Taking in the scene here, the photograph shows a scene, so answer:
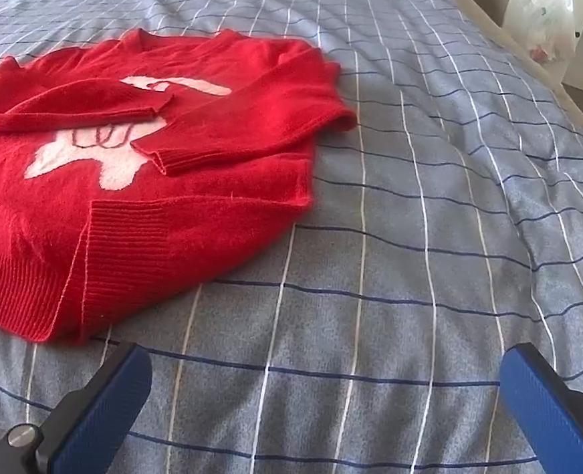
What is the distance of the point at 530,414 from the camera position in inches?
3.44

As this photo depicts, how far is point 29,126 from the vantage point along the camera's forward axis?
1.070 ft

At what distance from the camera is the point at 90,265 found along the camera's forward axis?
0.698 feet

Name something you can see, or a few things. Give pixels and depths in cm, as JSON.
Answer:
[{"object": "sweater", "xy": [104, 183], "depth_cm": 28.1}, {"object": "bare bedspread", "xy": [452, 168], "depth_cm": 34.8}, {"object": "plastic bag", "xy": [551, 15], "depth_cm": 126.2}]

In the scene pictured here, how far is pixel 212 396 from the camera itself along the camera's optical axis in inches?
8.46

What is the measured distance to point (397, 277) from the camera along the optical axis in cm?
26.6

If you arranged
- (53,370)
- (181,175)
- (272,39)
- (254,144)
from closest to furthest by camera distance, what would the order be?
(53,370), (181,175), (254,144), (272,39)

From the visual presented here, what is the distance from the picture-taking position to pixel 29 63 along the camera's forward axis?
0.442 metres

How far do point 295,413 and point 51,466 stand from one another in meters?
0.169

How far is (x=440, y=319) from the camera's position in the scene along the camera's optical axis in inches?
9.67

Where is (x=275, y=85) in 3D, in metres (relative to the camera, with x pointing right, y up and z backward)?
(-0.017, 0.145, -0.376)

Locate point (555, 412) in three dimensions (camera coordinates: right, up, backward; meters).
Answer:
(0.060, -0.042, -0.074)

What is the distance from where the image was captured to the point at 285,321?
236 mm

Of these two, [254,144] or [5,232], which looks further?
[254,144]

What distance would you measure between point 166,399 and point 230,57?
1.286 ft

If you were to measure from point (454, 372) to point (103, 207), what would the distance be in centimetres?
23.5

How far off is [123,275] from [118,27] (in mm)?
501

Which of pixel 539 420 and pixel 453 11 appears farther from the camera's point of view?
pixel 453 11
